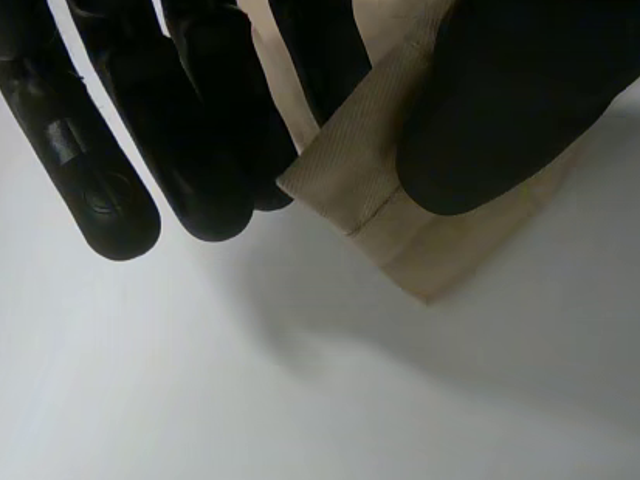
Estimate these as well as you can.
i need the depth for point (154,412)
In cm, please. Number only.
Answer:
18.9
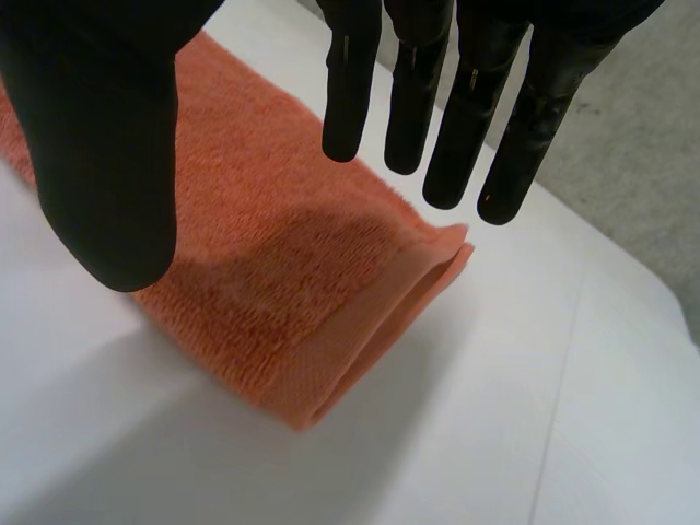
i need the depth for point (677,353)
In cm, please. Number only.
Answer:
36.6
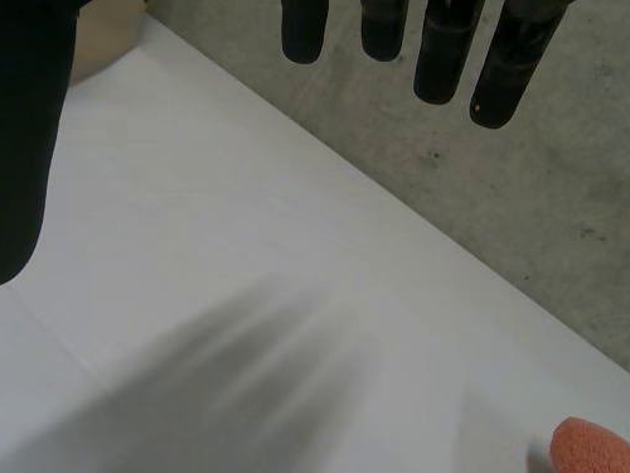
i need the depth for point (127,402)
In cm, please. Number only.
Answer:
20.7
